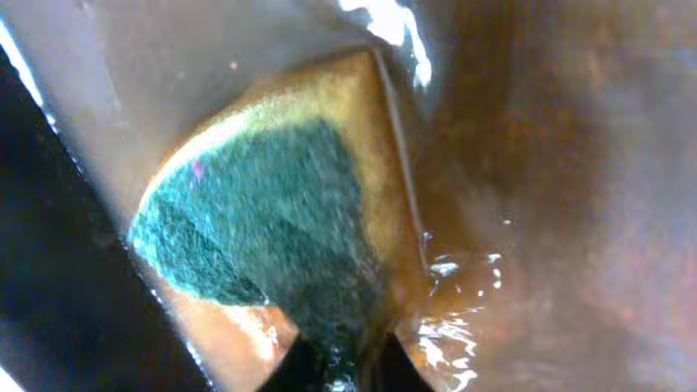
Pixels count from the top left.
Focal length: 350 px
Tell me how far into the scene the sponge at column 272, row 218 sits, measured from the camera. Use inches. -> 2.9 inches.
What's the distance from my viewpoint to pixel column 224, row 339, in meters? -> 0.119 meters.
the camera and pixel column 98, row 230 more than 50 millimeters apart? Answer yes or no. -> Yes.
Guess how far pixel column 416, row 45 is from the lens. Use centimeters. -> 6.9 centimeters.
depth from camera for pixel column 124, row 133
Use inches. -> 3.5 inches.
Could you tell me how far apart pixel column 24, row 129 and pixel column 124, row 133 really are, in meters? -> 0.024 meters.
